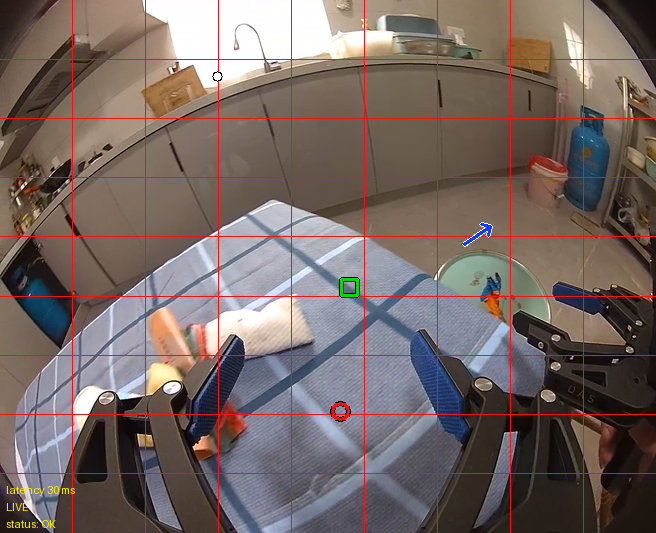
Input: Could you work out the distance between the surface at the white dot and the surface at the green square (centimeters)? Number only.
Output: 155.3
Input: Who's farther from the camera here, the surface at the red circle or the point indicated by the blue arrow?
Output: point indicated by the blue arrow
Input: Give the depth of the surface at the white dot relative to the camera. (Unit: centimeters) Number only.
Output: 107.2
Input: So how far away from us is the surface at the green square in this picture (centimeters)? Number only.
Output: 27.1
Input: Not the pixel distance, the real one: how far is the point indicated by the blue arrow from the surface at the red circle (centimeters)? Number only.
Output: 119.2
